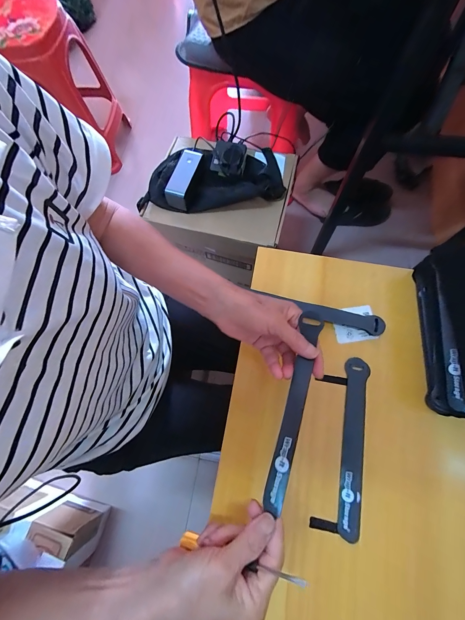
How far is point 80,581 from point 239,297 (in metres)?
0.285

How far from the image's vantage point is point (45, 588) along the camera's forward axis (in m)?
0.240

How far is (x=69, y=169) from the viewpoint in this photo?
242mm

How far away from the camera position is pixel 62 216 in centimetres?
21.7

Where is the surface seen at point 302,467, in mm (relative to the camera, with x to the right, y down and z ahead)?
(84, 189, 332)

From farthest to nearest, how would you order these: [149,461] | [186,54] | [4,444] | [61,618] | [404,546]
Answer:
[186,54] > [149,461] > [404,546] > [61,618] > [4,444]

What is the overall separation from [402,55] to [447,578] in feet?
3.102

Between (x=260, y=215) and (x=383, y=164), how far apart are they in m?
0.867

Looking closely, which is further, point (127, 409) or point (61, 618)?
point (127, 409)

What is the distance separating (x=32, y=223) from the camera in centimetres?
18.2

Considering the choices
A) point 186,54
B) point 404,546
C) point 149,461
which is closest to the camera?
point 404,546

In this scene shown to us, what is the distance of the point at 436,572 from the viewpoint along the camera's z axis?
0.311 metres

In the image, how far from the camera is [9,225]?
148mm

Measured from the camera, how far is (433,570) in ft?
1.026

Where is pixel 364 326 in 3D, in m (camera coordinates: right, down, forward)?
(0.181, 0.022, 0.372)

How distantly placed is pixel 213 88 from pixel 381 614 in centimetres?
104.1

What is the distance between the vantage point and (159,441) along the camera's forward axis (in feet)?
1.528

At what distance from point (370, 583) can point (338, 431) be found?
0.518 ft

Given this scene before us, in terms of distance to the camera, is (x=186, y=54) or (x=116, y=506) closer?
(x=186, y=54)

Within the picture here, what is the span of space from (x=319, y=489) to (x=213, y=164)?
2.061ft

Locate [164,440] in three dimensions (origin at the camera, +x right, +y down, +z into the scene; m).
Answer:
(-0.115, 0.220, 0.467)

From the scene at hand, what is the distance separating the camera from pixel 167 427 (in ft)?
1.551

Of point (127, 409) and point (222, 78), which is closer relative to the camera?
point (127, 409)
